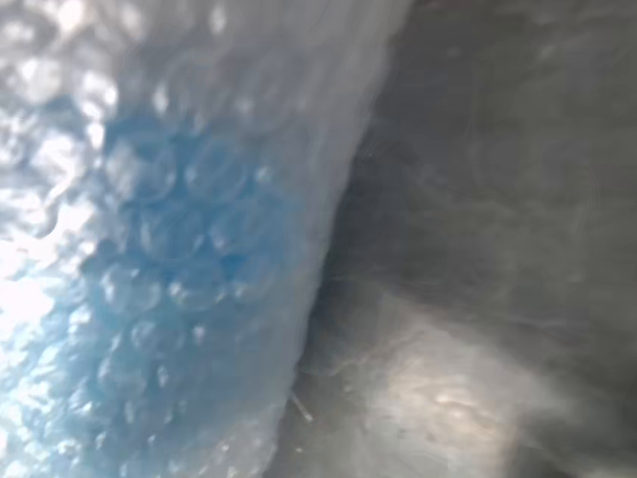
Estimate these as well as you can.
distance from camera to the spot at (464, 441)?

The spot at (464, 441) sits 11.4 centimeters from the camera.

How far away does the spot at (380, 376) sit from the point where this was shot?

From where the picture was taken, the spot at (380, 376) is about 12.6 centimeters away.

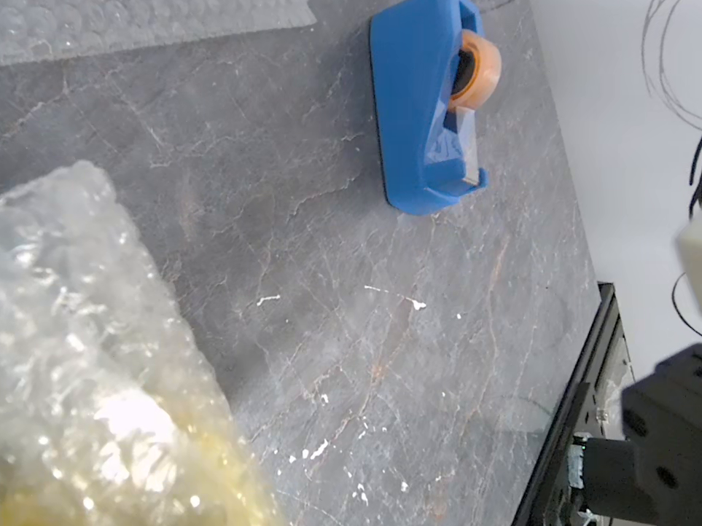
distance from camera to the spot at (525, 85)?

The spot at (525, 85) sits 56.5 centimeters from the camera.

How far away does the spot at (366, 159) sit from the point where this was shot?

From where the picture was taken, the spot at (366, 159) is about 30.4 centimeters away.

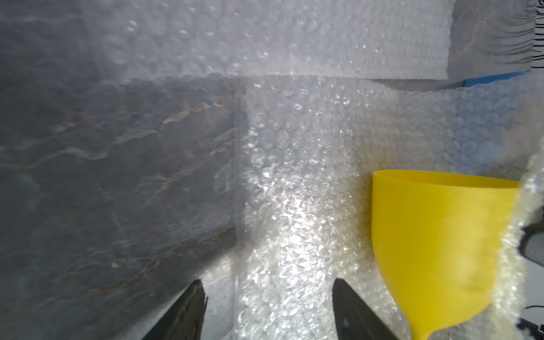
distance from camera to the spot at (163, 40)?

The spot at (163, 40) sits 8.5 centimeters from the camera.

How far away does the spot at (185, 335) sit from the point where this was shot?

From where the picture was taken, the spot at (185, 335) is about 7.2 centimeters away.

